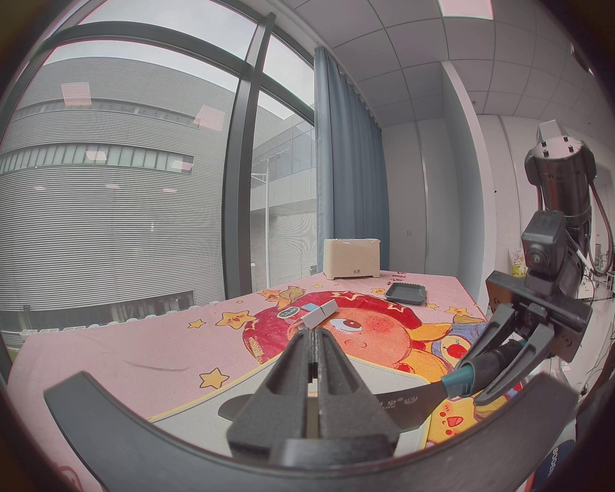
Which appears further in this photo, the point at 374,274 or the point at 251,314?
the point at 374,274

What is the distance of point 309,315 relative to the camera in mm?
299

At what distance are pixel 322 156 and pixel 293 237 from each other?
61.3cm

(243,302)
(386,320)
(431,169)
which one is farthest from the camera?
(431,169)

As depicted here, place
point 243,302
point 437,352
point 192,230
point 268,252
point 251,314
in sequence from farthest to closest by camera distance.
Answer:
point 268,252 → point 192,230 → point 243,302 → point 251,314 → point 437,352

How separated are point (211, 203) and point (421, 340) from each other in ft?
3.076

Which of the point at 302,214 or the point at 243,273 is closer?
the point at 243,273

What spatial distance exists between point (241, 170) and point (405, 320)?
83.5 cm

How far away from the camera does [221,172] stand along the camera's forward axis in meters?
0.788

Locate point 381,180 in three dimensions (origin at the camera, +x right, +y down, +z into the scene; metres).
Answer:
(1.116, -0.948, 2.284)

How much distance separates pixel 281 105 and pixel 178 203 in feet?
3.317

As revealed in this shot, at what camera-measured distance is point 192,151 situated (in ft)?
2.138

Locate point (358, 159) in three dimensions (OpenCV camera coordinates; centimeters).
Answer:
(53.2, -87.0, 156.9)

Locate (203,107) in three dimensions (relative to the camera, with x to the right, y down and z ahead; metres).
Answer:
(-0.553, -0.725, 0.643)

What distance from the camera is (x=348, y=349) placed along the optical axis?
228 millimetres

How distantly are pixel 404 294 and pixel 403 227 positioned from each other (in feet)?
7.732

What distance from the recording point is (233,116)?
2.531ft

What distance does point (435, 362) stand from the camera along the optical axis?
0.544 ft

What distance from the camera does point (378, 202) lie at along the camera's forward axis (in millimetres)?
2108

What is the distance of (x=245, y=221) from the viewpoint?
75.3 cm

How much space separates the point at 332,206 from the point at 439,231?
6.578ft

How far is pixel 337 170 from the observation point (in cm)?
114.2

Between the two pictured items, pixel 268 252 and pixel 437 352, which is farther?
pixel 268 252
